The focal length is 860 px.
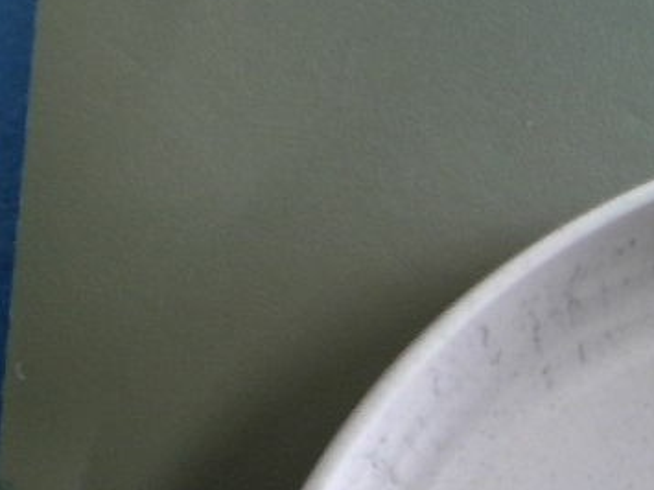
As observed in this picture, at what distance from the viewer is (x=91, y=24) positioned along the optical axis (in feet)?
0.490

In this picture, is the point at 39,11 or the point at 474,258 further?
the point at 474,258

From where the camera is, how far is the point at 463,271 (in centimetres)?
17.0

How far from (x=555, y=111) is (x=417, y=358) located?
61 millimetres

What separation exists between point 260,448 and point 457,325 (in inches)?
1.92

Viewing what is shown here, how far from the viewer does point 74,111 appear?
151 millimetres

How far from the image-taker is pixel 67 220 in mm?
153

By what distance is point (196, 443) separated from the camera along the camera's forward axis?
16.3 centimetres

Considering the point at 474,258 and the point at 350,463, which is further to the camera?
the point at 474,258

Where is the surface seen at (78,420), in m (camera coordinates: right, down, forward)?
(-0.046, 0.033, 0.158)

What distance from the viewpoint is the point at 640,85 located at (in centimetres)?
17.1

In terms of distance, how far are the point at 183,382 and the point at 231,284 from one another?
0.020 m

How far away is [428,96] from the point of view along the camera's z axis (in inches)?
6.43

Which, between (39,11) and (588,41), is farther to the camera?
(588,41)

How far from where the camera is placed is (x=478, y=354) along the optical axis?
15.0 centimetres

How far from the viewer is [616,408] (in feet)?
0.555

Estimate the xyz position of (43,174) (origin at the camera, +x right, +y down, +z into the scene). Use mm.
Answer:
(-51, -13, 151)

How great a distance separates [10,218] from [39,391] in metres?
0.033

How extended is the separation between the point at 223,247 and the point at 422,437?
0.159 feet

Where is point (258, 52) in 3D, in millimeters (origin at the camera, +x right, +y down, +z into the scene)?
(-12, -36, 156)

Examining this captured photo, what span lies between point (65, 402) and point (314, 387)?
47 millimetres
